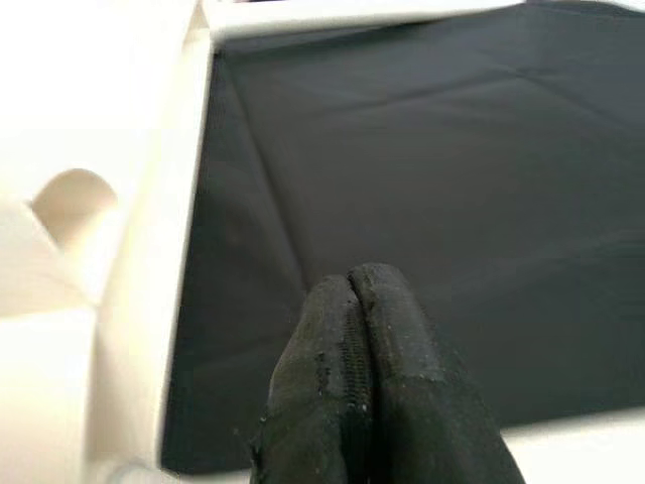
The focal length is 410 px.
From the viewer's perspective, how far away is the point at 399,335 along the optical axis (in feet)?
0.22

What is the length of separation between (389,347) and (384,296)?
0.043 feet

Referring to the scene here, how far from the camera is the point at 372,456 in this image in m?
0.06

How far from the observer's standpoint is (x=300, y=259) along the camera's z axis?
22.9cm

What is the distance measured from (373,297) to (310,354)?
0.060 ft

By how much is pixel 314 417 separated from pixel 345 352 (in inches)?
0.45

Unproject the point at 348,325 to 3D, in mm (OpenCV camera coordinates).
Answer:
(4, 15, 71)

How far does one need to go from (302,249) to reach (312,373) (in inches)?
6.89

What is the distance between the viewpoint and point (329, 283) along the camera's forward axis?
0.09 metres

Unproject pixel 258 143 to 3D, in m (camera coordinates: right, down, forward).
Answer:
(-0.054, -0.077, 0.328)

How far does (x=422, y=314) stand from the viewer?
0.253 ft

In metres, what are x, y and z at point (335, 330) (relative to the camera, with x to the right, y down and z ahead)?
(0.001, 0.015, 0.069)

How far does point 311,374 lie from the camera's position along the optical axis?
6.2 cm

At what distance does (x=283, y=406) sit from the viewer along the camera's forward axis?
0.203 ft

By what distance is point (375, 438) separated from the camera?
0.06m

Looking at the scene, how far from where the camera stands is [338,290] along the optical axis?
0.267 feet
